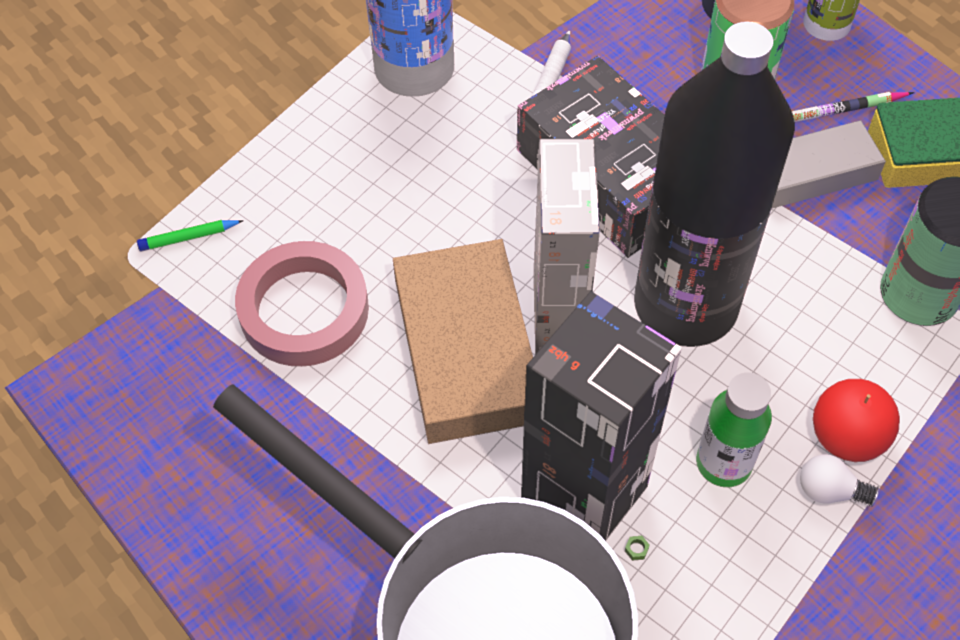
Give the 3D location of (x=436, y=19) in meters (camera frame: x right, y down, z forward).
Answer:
(-0.038, -0.261, 1.127)

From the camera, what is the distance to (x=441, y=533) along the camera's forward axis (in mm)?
901

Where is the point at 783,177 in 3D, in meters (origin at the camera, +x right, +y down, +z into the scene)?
(0.260, -0.122, 1.111)

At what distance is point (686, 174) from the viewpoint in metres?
0.881

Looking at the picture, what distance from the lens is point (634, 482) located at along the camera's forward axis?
36.86 inches

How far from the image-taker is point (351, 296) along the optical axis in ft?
3.477

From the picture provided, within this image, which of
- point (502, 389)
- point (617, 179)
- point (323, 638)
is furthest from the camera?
point (617, 179)

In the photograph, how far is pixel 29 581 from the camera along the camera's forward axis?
5.725 feet

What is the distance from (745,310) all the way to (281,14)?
1428 millimetres

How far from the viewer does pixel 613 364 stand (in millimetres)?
806

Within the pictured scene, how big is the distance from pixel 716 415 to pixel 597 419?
0.546ft

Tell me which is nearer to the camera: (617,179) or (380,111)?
(617,179)

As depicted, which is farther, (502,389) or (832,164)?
(832,164)

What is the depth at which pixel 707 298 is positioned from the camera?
0.996m

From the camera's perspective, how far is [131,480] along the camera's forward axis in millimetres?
1005

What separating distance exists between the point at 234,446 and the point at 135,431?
0.081m

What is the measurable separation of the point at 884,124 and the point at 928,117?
0.131 ft
